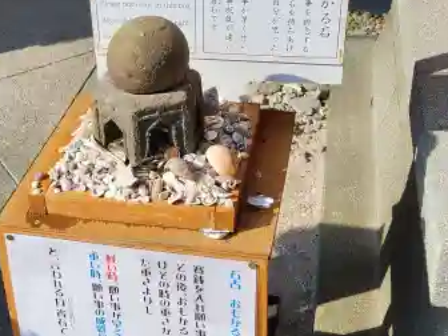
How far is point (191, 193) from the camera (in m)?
2.066
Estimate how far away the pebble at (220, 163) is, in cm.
213.7
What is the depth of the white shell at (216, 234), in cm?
205.4
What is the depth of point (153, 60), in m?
2.090
